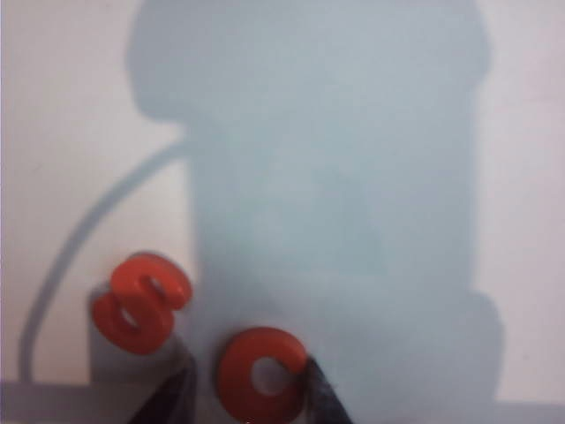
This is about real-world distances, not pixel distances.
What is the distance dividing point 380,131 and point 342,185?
0.049ft

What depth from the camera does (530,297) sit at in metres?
0.095

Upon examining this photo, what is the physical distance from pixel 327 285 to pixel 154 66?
65 mm

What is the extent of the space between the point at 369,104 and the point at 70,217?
7.6cm

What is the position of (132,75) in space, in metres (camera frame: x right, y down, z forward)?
(-0.035, -0.031, 0.092)

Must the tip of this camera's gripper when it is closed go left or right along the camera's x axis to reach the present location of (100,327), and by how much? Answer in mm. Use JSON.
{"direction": "left", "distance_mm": 36}

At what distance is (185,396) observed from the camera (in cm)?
8.4

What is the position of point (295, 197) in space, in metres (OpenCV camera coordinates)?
(0.002, -0.003, 0.094)

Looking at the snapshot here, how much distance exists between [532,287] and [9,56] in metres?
0.133

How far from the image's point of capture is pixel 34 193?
97 millimetres

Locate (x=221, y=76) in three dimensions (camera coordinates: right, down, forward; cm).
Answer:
(-1.5, -3.0, 9.1)

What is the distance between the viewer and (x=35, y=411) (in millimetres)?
105

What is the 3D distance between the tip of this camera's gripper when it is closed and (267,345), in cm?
0.6

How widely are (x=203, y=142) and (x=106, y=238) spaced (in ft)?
0.109

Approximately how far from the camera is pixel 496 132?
3.56 inches

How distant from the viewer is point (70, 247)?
9.8 cm

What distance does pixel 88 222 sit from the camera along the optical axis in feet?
0.319

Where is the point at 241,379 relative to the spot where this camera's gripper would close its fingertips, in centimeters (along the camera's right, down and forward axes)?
(-0.2, 0.3, 0.1)

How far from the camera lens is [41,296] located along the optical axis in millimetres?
100

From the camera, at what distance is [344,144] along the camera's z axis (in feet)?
0.302

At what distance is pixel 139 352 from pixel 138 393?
1.4 centimetres
